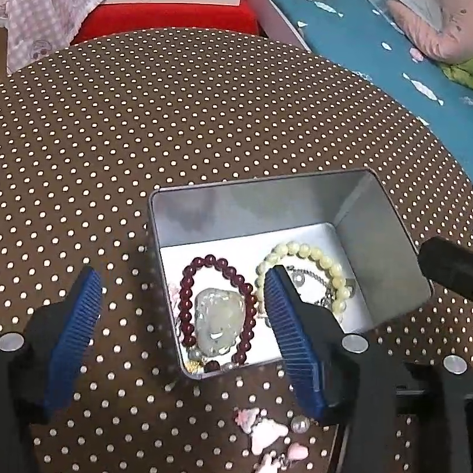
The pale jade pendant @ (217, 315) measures 3.0 cm across.
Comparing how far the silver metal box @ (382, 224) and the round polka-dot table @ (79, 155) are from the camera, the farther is the round polka-dot table.
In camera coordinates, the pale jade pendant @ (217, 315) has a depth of 20.9 cm.
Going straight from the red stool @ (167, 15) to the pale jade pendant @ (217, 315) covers 123.4 cm.
